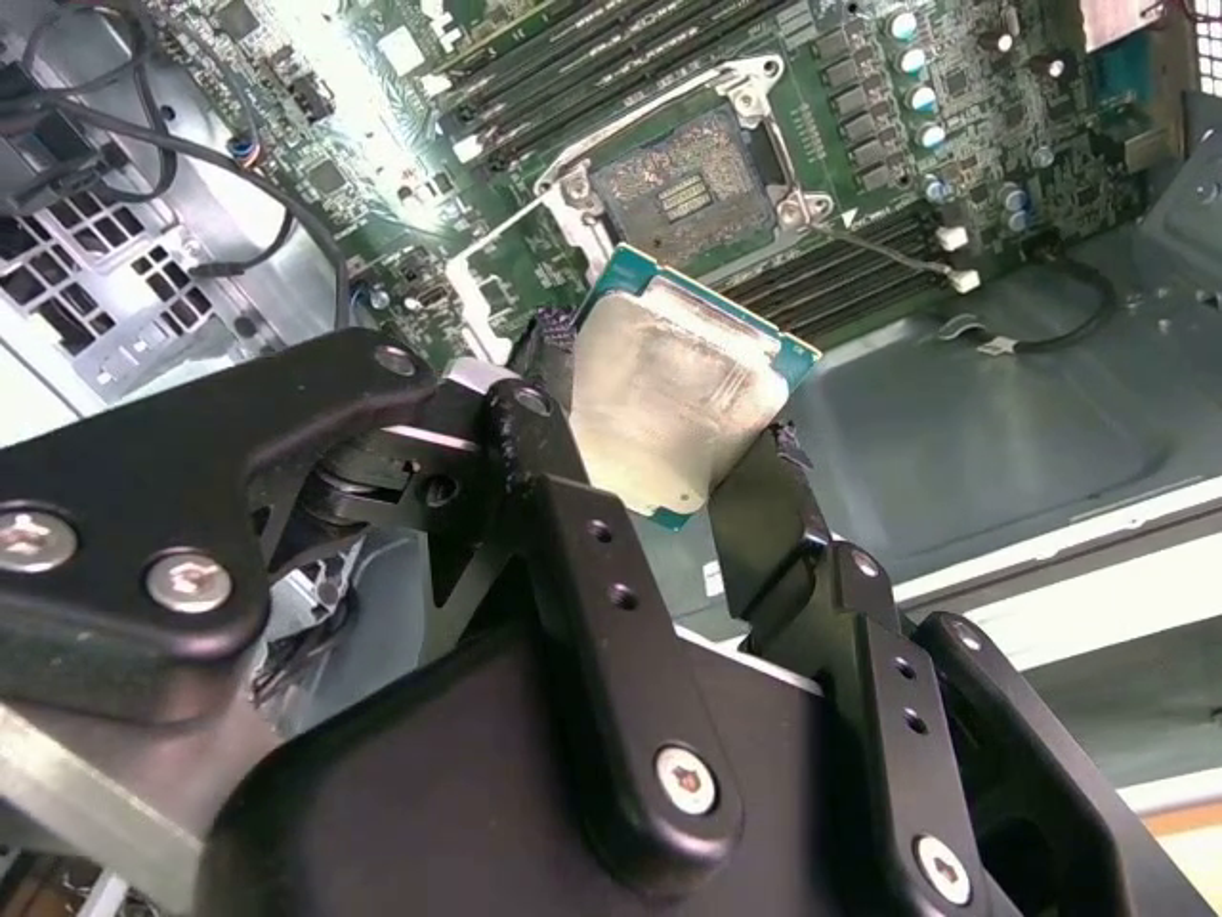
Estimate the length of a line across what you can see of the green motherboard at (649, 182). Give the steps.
Actual size ≈ 33.4 cm
Edge pixels: (281, 182), (1140, 182)
Size in the image = 1140 - 281 = 859 px
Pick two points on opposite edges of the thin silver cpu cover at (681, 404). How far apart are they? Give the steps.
Actual size ≈ 4.0 cm
Edge pixels: (577, 341), (749, 445)
Size in the image = √((749 - 577)² + (445 - 341)²) = 201 px
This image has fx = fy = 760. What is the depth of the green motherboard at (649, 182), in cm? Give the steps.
Depth = focal length × actual size / size in the image = 760 × 33.4 / 859 = 29.6 cm
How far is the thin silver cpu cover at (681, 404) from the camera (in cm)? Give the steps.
Depth = focal length × actual size / size in the image = 760 × 4.0 / 201 = 15.1 cm
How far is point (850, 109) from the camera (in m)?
0.274
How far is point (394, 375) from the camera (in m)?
0.101
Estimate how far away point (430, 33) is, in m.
0.267
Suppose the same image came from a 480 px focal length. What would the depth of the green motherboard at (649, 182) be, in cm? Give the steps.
Depth = focal length × actual size / size in the image = 480 × 33.4 / 859 = 18.7 cm
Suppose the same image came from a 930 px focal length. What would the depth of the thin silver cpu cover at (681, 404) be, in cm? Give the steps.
Depth = focal length × actual size / size in the image = 930 × 4.0 / 201 = 18.5 cm
